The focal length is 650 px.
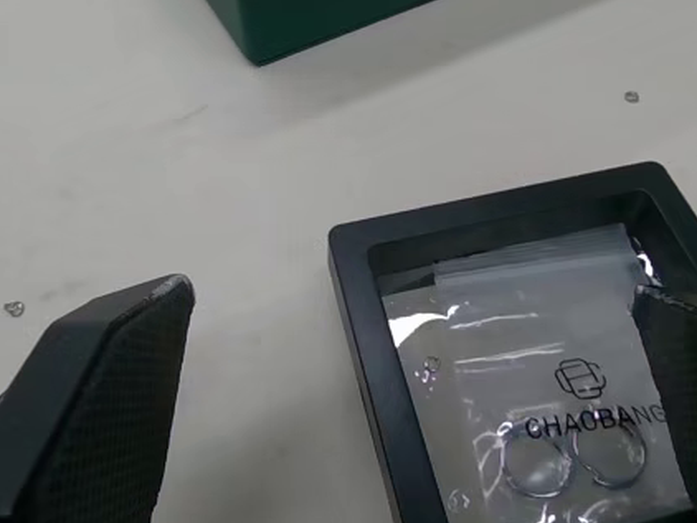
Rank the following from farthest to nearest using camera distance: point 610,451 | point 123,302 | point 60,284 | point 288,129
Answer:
point 288,129 → point 60,284 → point 610,451 → point 123,302

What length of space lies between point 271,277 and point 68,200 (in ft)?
0.181

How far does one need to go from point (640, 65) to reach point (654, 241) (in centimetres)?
7.4

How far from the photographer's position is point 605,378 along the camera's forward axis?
0.115 metres

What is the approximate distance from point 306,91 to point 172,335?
0.321ft

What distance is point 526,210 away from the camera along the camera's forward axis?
0.400 ft

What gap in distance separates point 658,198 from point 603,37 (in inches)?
3.10

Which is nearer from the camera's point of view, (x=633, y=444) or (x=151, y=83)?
(x=633, y=444)

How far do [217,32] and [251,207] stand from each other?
6.7 centimetres

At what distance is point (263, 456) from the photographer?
0.119m

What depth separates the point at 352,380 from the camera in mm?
127

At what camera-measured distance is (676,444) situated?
9.3cm

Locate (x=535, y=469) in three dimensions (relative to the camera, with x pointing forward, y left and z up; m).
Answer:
(0.108, -0.031, -0.035)

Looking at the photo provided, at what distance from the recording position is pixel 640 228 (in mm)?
128

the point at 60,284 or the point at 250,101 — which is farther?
the point at 250,101

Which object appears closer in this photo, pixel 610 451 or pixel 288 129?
pixel 610 451

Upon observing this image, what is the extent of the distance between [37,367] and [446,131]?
0.120m

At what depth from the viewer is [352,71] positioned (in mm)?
175

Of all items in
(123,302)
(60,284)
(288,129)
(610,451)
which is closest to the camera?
(123,302)

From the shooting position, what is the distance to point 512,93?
169 mm

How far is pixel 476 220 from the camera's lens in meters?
0.121

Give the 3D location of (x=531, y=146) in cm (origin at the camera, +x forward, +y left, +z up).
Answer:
(15.9, -4.5, 2.9)

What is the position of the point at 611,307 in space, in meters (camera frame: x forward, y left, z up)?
(0.122, -0.050, -0.009)
